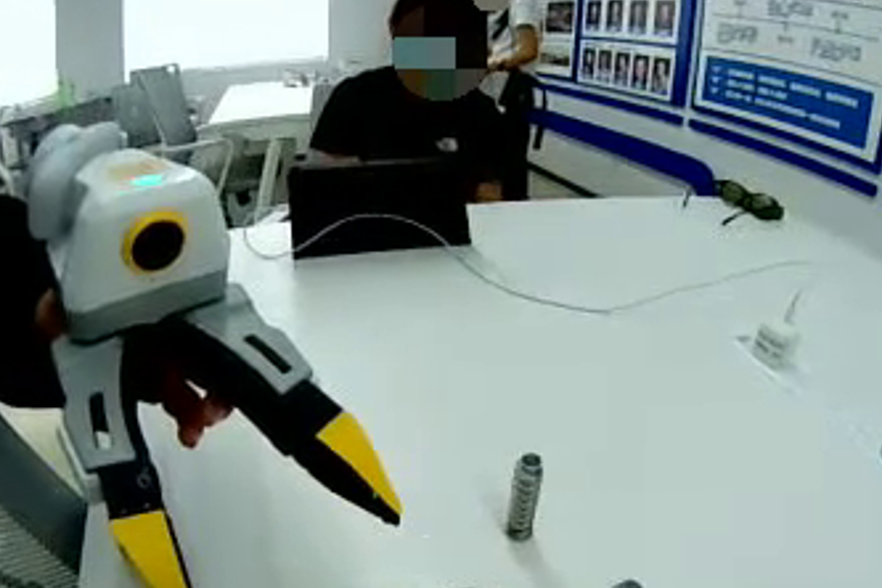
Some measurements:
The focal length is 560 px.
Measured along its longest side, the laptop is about 215 mm.
